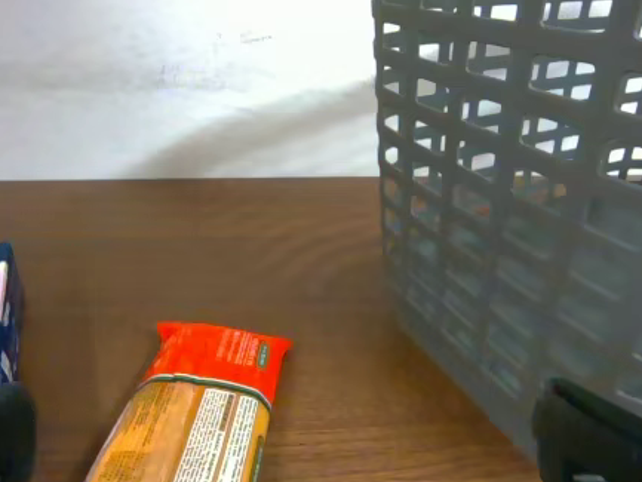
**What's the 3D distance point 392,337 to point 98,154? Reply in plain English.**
Roughly 446 mm.

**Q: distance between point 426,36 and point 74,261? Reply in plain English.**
Looks like 379 mm.

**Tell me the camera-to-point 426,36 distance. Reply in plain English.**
It's about 222 mm away.

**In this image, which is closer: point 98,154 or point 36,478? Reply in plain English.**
Pretty sure it's point 36,478.

